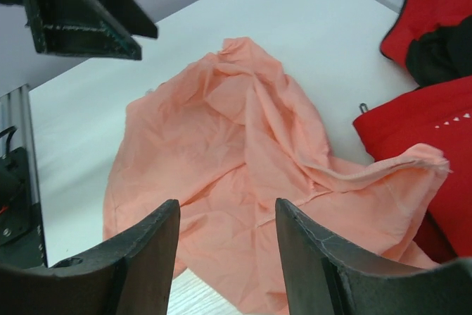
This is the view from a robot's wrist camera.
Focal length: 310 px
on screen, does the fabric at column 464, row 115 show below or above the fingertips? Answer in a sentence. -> In the camera image, the fabric at column 464, row 115 is above the fingertips.
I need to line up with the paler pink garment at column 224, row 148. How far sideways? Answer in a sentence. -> To be in line with the paler pink garment at column 224, row 148, the fingertips should slide 7 mm to the left.
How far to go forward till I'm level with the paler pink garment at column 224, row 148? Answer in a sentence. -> The forward offset of the paler pink garment at column 224, row 148 from the gripper's fingertips along the tool axis is 203 mm.
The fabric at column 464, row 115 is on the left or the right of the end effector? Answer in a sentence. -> Relative to the end effector, the fabric at column 464, row 115 falls on the right.
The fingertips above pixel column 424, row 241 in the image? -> Yes.
